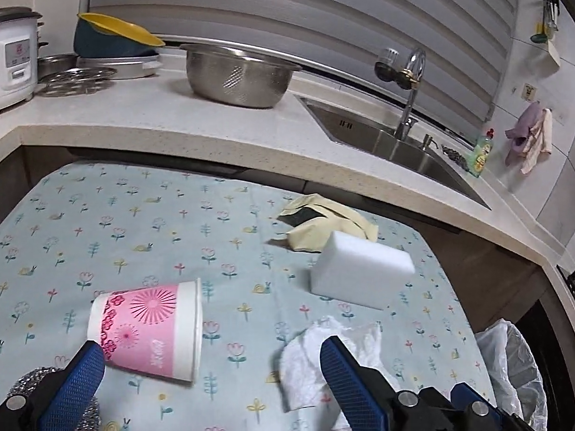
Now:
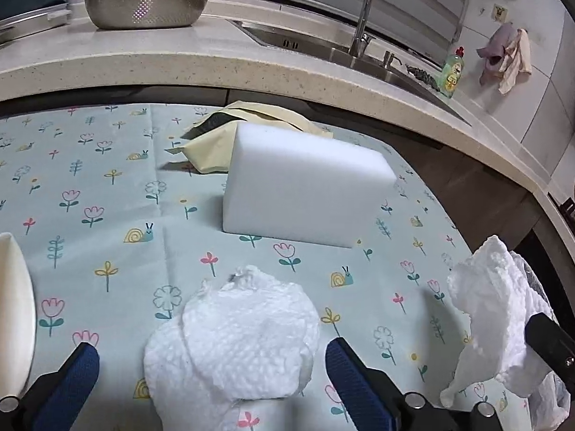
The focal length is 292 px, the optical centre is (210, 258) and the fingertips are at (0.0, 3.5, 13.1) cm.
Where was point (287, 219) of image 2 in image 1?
[350, 291]
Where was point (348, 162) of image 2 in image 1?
[388, 260]
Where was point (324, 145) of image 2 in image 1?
[376, 249]
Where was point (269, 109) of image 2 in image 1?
[339, 208]
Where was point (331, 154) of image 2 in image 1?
[380, 256]
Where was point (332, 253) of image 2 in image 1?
[371, 313]
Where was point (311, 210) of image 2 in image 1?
[364, 286]
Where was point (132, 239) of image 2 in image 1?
[258, 291]
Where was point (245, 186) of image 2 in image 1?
[332, 271]
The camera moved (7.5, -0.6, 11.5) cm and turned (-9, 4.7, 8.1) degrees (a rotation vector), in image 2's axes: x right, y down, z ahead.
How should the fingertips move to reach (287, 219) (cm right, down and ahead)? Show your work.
In image 1: (350, 291)
Lens distortion: too large to triangulate
Estimated depth ≈ 18.0 cm
Right of the camera ≈ 5.0 cm
Down from the camera ≈ -2.5 cm
From the fingertips = (right, down, depth) - fingertips = (5.0, -2.5, 18.0) - (0.0, 3.5, 13.1) = (5.0, -6.0, 4.9) cm
Between the fingers? no
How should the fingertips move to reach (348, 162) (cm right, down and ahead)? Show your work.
In image 1: (388, 260)
Lens distortion: too large to triangulate
Estimated depth ≈ 14.8 cm
Right of the camera ≈ 8.0 cm
Down from the camera ≈ -5.5 cm
From the fingertips = (right, down, depth) - fingertips = (8.0, -5.5, 14.8) - (0.0, 3.5, 13.1) = (8.0, -9.0, 1.7) cm
Between the fingers? no
